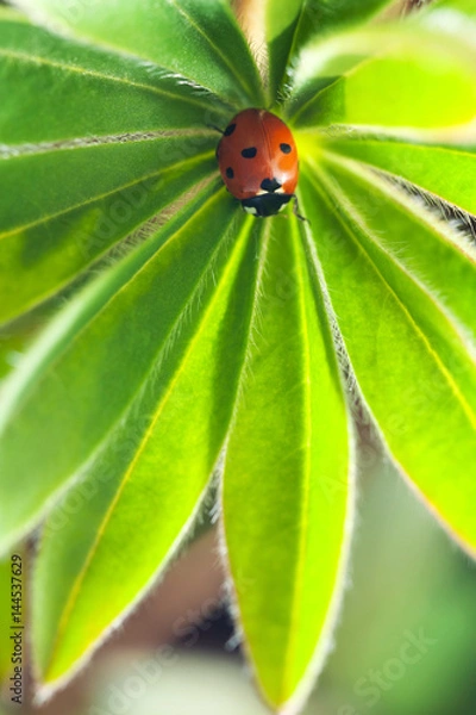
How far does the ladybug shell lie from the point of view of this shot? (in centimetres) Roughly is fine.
approximately 7 cm

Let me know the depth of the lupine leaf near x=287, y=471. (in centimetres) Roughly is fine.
approximately 7 cm

